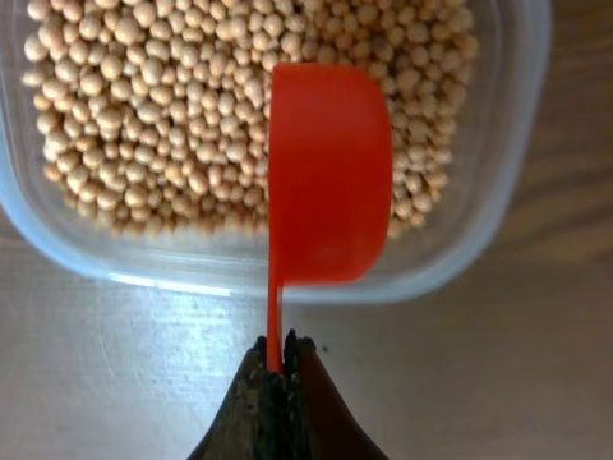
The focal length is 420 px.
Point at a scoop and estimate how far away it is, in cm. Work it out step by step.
Location: (330, 125)
Edges: (269, 217), (387, 218)
Span in pixels = √((387 − 269)² + (218 − 217)²) = 118 px
Real span ≈ 2.7 cm
Depth = focal length × real span ÷ span in pixels = 420 × 2.7 ÷ 118 = 9.6 cm
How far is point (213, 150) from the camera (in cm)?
14.3
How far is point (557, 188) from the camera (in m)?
0.20
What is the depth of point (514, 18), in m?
0.11
